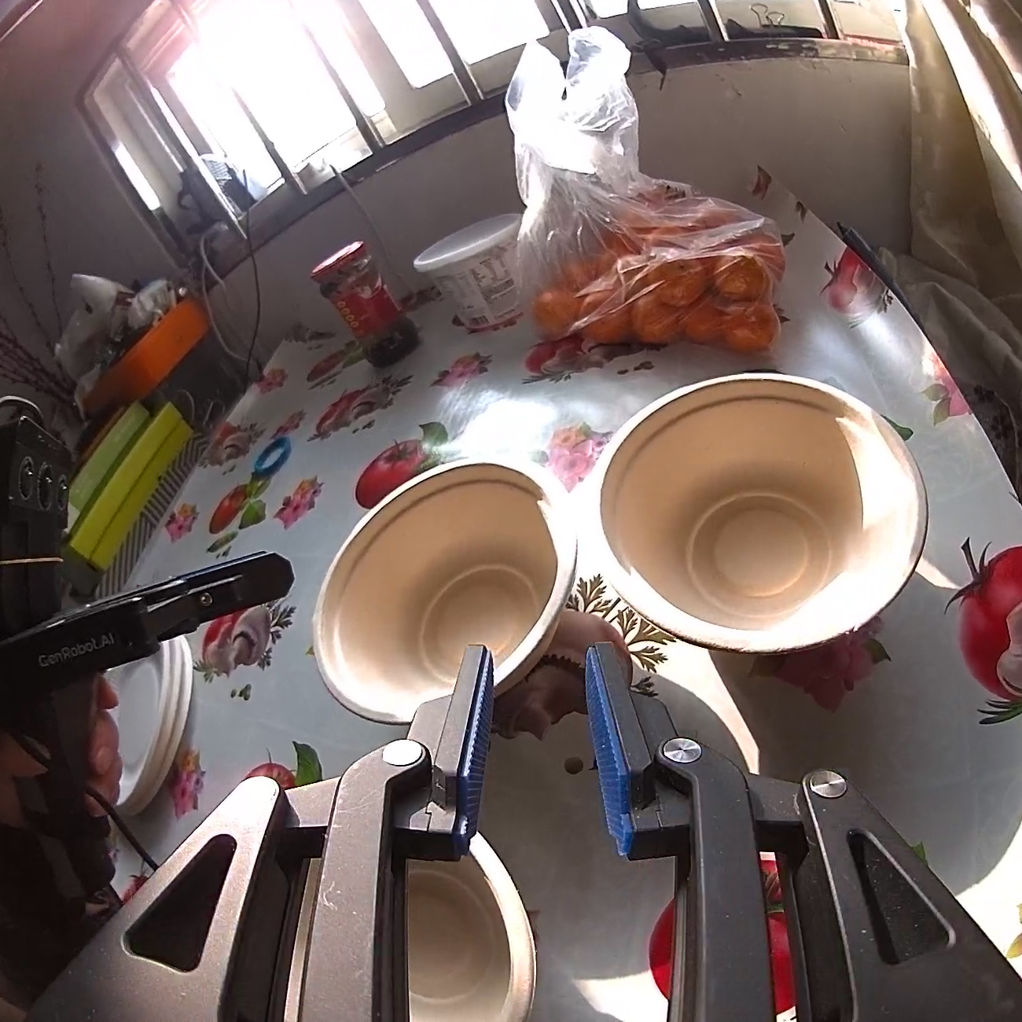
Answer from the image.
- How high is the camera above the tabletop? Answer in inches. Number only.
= 7.5
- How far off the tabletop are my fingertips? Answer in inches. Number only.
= 2.9
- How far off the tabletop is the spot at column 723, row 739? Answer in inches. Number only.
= 0.0
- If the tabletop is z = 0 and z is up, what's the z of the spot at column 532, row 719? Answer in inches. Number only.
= 0.0
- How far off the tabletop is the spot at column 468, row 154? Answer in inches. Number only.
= 6.4
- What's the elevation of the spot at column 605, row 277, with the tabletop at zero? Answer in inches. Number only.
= 2.0
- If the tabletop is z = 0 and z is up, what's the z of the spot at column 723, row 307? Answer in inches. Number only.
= 1.2
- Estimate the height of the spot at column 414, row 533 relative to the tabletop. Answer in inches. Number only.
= 1.3
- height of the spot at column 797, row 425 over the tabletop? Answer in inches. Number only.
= 1.5
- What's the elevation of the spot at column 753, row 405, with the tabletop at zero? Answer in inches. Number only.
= 1.7
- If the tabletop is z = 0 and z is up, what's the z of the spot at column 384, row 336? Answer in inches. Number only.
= 1.2
